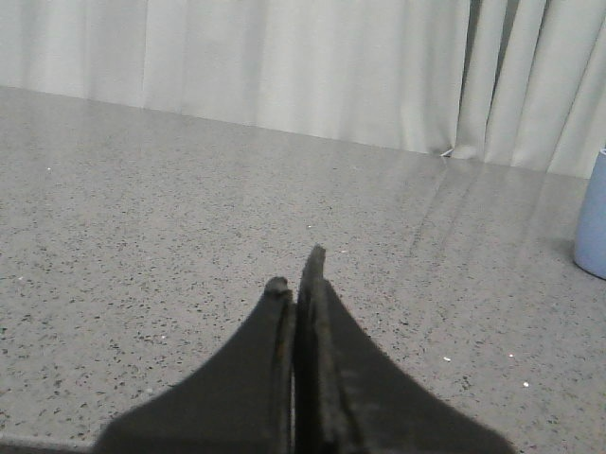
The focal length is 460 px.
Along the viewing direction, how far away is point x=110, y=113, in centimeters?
68.7
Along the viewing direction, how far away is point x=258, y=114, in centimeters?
77.3
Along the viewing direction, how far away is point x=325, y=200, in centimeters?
49.1
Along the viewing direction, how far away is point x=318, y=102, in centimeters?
76.8
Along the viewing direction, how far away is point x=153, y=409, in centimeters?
6.2
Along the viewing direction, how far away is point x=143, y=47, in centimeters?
72.2
